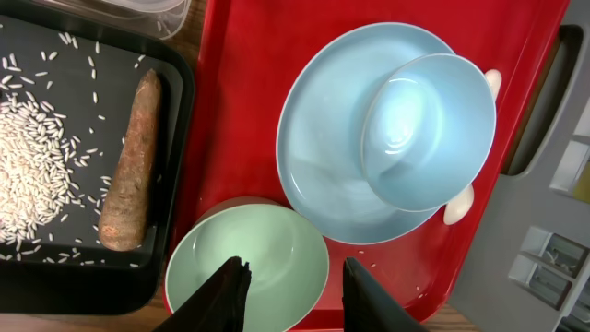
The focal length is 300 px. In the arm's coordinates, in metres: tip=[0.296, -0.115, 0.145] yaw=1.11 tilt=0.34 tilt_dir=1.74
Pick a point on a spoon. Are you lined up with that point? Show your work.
Spoon: pixel (452, 217)
Where the gripper would land: (241, 161)
Error right in the image ≈ 0.214 m
Error up in the image ≈ -0.072 m
Image right, in the arm's axes = (cos(yaw), sin(yaw)) = (cos(1.11), sin(1.11)) = (0.445, 0.896)
Image up, in the arm's axes = (-sin(yaw), cos(yaw)) = (-0.896, 0.445)
Move = error right × image right + error up × image up = 0.214 × (0.445, 0.896) + (-0.072) × (-0.896, 0.445) = (0.160, 0.160) m
Target = tip + move = (0.296, -0.115) + (0.160, 0.160) = (0.456, 0.045) m
Distance to move = √(0.160² + 0.160²) = 0.226 m
Lined up (within 0.02 m)? 0.226 ≥ 0.02, so no
